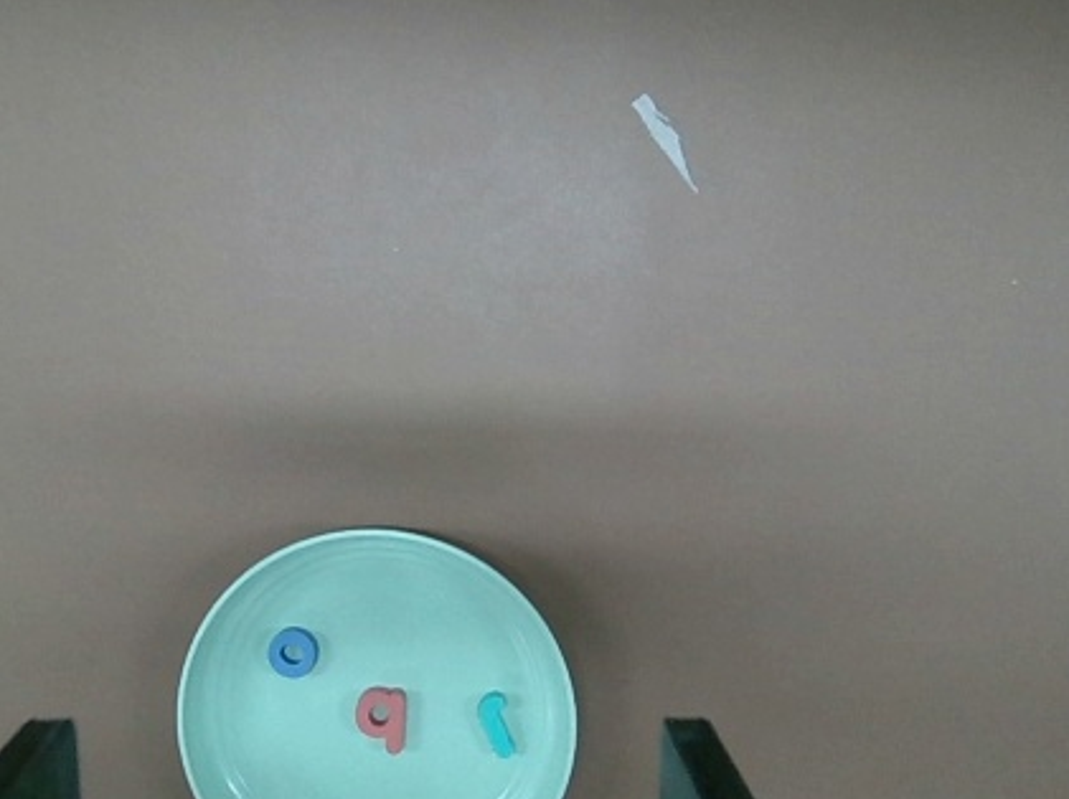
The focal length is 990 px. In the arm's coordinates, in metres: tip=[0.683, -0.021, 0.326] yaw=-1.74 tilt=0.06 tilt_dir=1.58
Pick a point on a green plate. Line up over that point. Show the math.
Green plate: at (224, 790)
Spot straight below the gripper: (457, 425)
Gap right in the picture ≈ -0.121 m
Gap up in the picture ≈ -0.184 m
Picture right, in the arm's axes = (cos(yaw), sin(yaw)) = (cos(-1.74), sin(-1.74)) = (-0.168, -0.986)
Picture up, in the arm's axes = (-sin(yaw), cos(yaw)) = (0.986, -0.168)
Move = gap right · picture right + gap up · picture up = -0.121 · (-0.168, -0.986) + (-0.184) · (0.986, -0.168) = (-0.161, 0.150) m
Goal = tip + move = (0.683, -0.021) + (-0.161, 0.150) = (0.522, 0.129) m
Distance to move = √((-0.161)² + 0.150²) = 0.220 m
Lined up before moving (within 0.02 m)? 0.220 ≥ 0.02, so no
